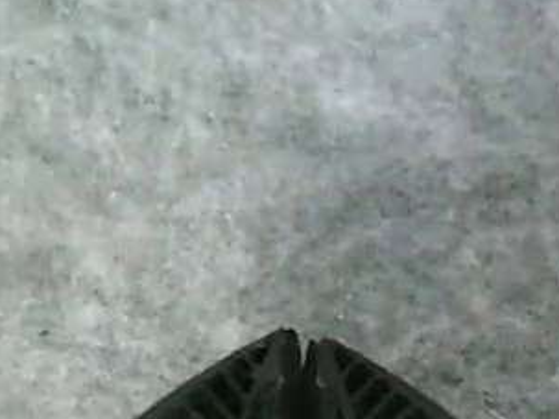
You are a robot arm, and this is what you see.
the surface at (172, 318) distance from the surface at (135, 224):
1.6 cm
3D dist the surface at (440, 152) to the surface at (410, 111):
0.8 cm
real distance the surface at (96, 200) to the surface at (537, 159):
7.0 cm
camera range to the surface at (172, 318):
13.5 cm
sensor-to-surface at (96, 200) distance:
13.4 cm
the surface at (410, 111) depth from viewpoint:
13.2 cm
range to the surface at (135, 224):
13.4 cm
